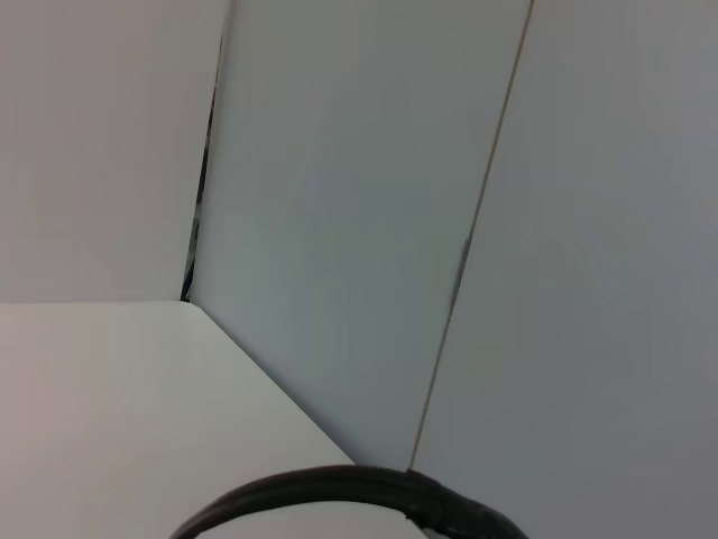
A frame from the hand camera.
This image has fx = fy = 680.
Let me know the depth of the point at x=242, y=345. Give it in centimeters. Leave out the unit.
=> 69.9
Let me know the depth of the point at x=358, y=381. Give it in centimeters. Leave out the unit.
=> 54.5
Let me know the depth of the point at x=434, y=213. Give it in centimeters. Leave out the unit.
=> 47.0
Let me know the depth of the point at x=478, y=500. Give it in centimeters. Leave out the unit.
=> 44.8
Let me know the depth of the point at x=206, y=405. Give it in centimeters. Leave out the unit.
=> 57.8
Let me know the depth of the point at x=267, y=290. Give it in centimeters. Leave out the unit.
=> 65.5
